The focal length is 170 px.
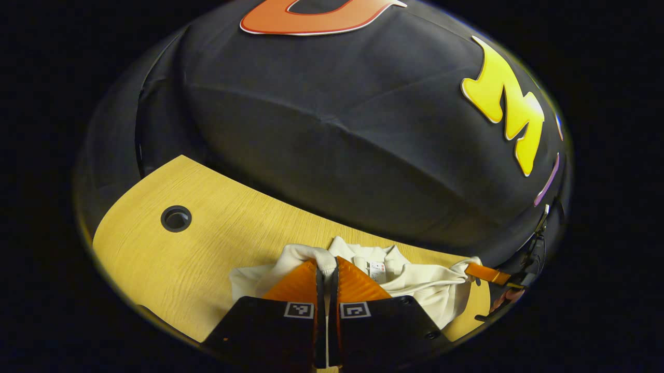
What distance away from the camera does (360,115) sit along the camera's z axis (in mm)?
211

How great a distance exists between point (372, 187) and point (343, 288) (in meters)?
0.220

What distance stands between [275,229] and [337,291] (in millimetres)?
208

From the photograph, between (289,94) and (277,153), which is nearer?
(289,94)

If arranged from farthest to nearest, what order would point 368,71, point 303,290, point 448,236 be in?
point 448,236 > point 368,71 > point 303,290

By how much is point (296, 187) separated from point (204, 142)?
231 millimetres

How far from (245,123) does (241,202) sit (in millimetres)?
161

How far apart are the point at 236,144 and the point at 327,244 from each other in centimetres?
26.7

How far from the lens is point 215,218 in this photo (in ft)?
0.753

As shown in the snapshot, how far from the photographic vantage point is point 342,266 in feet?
0.402

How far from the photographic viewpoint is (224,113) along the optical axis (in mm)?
220

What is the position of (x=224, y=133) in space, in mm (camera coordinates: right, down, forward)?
(-199, -119, 246)

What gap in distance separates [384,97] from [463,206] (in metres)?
0.311

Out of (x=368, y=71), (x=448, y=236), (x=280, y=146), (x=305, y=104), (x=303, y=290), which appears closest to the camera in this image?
(x=303, y=290)

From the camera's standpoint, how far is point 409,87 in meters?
0.174

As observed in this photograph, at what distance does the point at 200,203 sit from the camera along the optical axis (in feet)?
0.763

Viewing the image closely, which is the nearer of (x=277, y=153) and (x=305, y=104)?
(x=305, y=104)

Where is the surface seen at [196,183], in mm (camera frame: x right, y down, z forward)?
(-266, -15, 247)

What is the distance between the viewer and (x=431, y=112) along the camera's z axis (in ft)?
0.622

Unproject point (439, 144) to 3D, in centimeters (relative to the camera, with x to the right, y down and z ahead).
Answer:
(17.3, -8.3, 21.6)

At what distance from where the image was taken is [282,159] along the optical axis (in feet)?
0.898

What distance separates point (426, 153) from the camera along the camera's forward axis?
9.06 inches

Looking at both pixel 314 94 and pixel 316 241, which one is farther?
pixel 316 241
